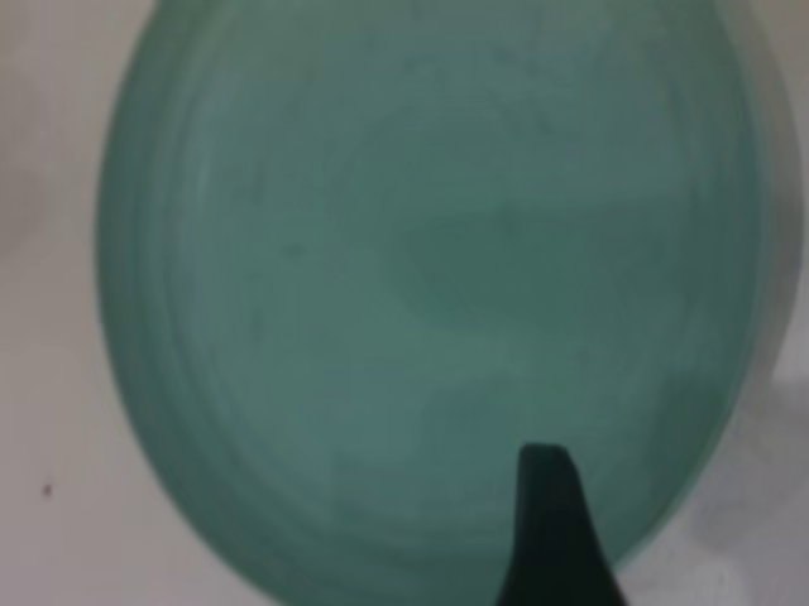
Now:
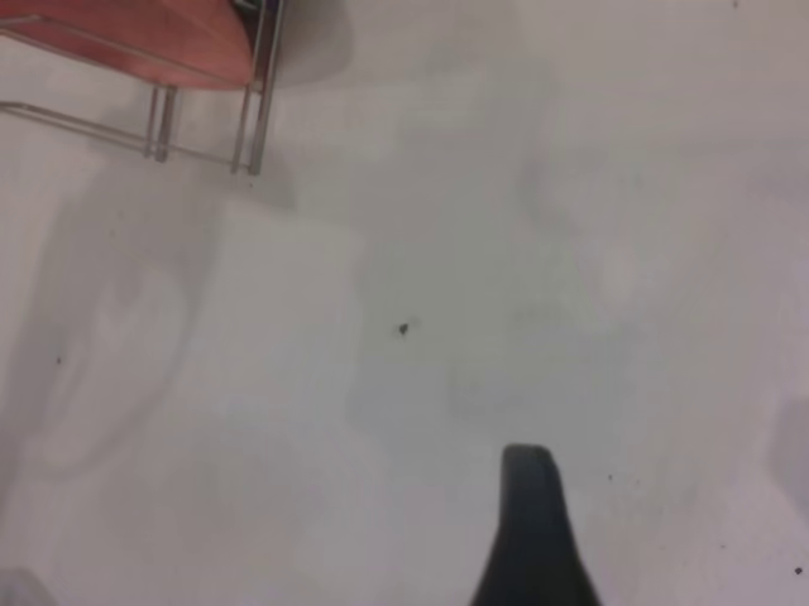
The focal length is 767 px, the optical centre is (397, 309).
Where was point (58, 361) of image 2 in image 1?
out of view
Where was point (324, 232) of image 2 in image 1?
out of view
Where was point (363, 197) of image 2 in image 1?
out of view
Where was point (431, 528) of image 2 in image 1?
out of view
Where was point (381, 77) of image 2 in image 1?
out of view
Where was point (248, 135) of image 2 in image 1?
out of view
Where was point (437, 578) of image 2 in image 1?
out of view
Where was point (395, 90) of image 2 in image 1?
out of view
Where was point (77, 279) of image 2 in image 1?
out of view
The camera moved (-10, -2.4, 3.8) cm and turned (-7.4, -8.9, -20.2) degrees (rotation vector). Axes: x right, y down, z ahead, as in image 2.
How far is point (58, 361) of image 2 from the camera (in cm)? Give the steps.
Match in image 1: out of view, so can't triangulate
Depth by eye ≈ 46.1 cm
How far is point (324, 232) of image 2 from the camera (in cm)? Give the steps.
Match in image 1: out of view, so can't triangulate
Depth by eye ≈ 32.6 cm
